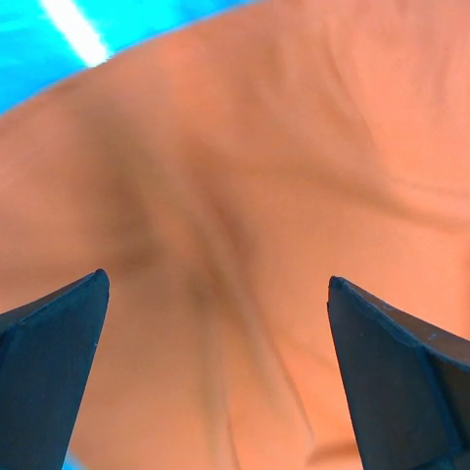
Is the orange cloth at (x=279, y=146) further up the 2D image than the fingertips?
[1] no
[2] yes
2
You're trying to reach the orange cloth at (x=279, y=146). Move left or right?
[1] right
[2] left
1
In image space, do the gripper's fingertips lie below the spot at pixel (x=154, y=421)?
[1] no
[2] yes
1
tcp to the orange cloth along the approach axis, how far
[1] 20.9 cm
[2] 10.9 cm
2
